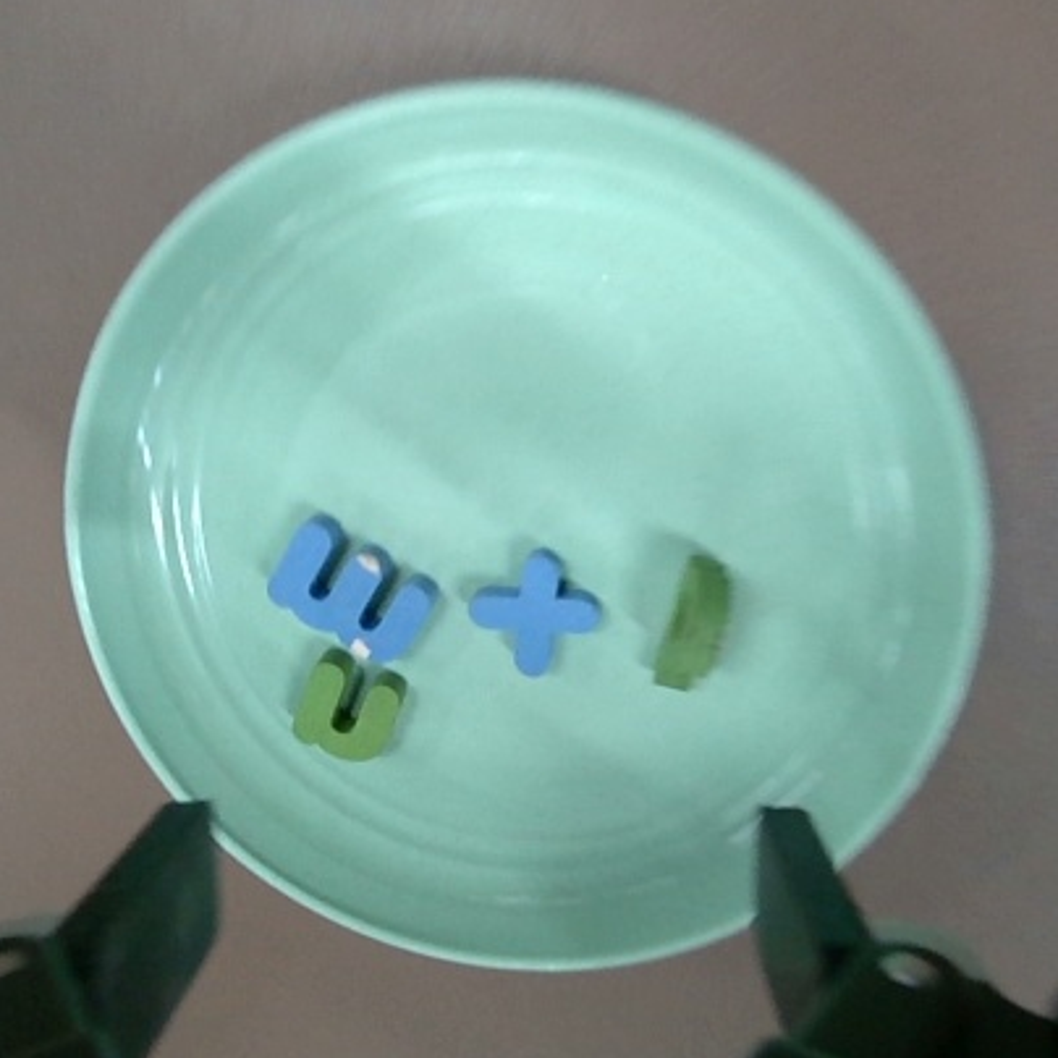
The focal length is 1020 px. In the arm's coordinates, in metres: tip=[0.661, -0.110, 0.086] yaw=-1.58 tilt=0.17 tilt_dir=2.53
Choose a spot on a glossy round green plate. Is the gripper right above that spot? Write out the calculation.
Glossy round green plate: at (750, 242)
Spot straight below the gripper: (538, 667)
Offset right in the picture ≈ 0.047 m
Offset up in the picture ≈ 0.098 m
Picture right, in the arm's axes = (cos(yaw), sin(yaw)) = (cos(-1.58), sin(-1.58)) = (-0.009, -1.000)
Picture up, in the arm's axes = (-sin(yaw), cos(yaw)) = (1.000, -0.009)
Move = offset right × picture right + offset up × picture up = 0.047 × (-0.009, -1.000) + 0.098 × (1.000, -0.009) = (0.098, -0.048) m
Goal = tip + move = (0.661, -0.110) + (0.098, -0.048) = (0.759, -0.158) m
Length of the move = √(0.098² + (-0.048)²) = 0.109 m
Lined up (within 0.02 m)? 0.109 ≥ 0.02, so no
